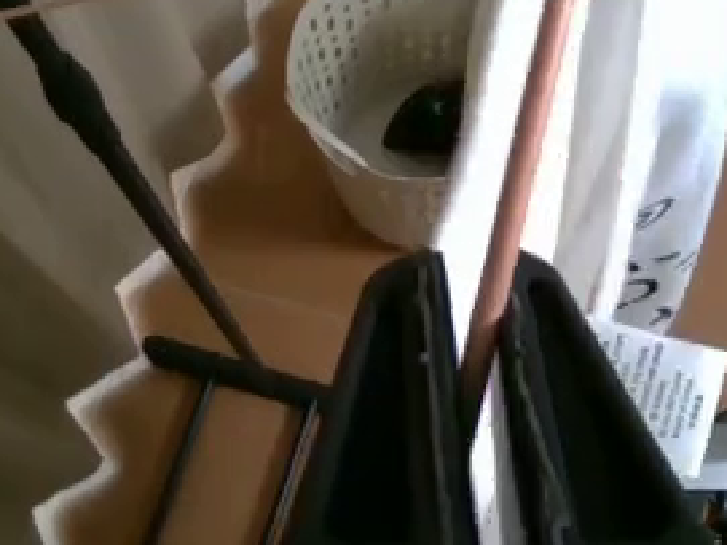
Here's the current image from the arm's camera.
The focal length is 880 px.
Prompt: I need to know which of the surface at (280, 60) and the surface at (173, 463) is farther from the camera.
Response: surface at (280, 60)

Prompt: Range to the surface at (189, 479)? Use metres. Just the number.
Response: 1.32

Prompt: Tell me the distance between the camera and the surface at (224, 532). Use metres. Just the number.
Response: 1.28

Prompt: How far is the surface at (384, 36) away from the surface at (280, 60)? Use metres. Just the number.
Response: 0.27

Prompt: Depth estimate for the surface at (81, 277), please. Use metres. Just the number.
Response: 1.21

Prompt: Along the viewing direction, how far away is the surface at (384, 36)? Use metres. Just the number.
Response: 1.41

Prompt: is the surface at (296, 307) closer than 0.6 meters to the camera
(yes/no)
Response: No.

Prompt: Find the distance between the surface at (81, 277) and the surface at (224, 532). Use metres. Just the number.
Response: 0.42

